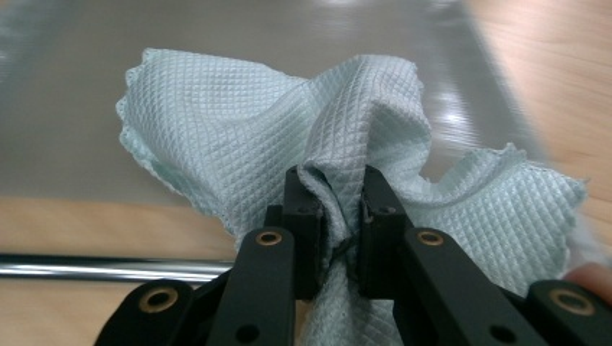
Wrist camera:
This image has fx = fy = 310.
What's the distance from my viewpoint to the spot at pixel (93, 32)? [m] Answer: 0.172 m.
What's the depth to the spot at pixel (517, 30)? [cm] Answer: 19.7 cm.
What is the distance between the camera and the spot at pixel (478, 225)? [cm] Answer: 9.1 cm.
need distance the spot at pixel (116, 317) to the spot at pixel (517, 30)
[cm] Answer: 24.8 cm.
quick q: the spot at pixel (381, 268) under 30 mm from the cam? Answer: No.
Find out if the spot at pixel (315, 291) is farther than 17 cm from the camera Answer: No.
